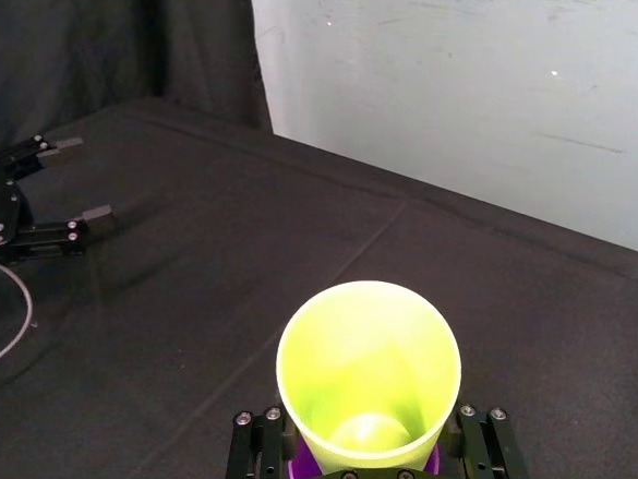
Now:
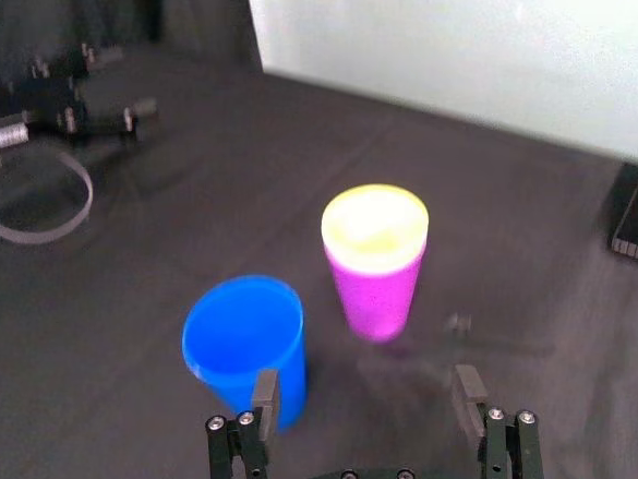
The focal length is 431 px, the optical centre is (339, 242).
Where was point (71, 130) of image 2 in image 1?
[0, 244]
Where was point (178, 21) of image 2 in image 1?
[184, 72]
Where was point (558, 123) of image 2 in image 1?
[601, 191]
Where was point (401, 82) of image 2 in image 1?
[421, 138]
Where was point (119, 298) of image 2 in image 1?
[45, 456]
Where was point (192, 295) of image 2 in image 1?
[137, 457]
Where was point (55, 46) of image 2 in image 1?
[49, 103]
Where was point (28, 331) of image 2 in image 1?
out of view
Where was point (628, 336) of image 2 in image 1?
out of view
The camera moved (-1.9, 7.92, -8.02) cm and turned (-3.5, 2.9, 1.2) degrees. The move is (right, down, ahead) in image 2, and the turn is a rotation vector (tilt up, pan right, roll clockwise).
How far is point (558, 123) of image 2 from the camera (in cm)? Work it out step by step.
In image 1: (601, 191)
Lens distortion: small
Corrected for the turn = (601, 191) rotated by (3.5, -2.9, -1.2) degrees = (573, 161)
Shift in y = 161 - 123 = 38 px
Pixels from centre = 161 - 242 = -81 px
Depth = (focal length · move down - pixels from centre · move ahead) / shift = (431 · 7.92 - (-81) · (-8.02)) / 38 = (3413.52 - 649.62) / 38 = 2763.9 / 38 = 72.7 cm
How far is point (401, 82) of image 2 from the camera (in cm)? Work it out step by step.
In image 1: (421, 138)
Lens distortion: small
Corrected for the turn = (421, 138) rotated by (3.5, -2.9, -1.2) degrees = (397, 109)
Shift in y = 109 - 82 = 27 px
Pixels from centre = 109 - 242 = -133 px
Depth = (focal length · move down - pixels from centre · move ahead) / shift = (431 · 7.92 - (-133) · (-8.02)) / 27 = (3413.52 - 1066.66) / 27 = 2346.86 / 27 = 86.9 cm
